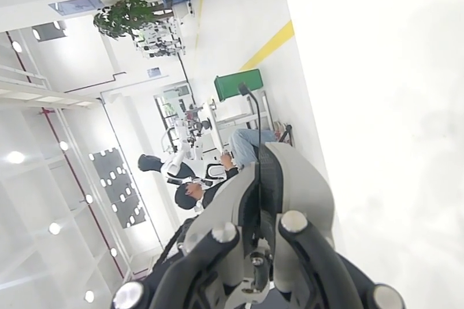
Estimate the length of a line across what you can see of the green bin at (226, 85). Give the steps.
Real span ≈ 47.2 cm
Edges: (216, 90), (260, 75)
Span in pixels = sqrt((260 - 216)^2 + (90 - 75)^2) = 46 px
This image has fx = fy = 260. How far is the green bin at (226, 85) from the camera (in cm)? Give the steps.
Distance = focal length * real span / span in pixels = 260 * 47.2 / 46 = 266.8 cm
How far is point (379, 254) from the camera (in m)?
0.386
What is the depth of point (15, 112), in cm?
589.4
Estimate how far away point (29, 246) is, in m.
5.257
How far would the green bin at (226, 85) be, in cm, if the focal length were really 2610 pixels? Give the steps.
Distance = focal length * real span / span in pixels = 2610 * 47.2 / 46 = 2678.1 cm
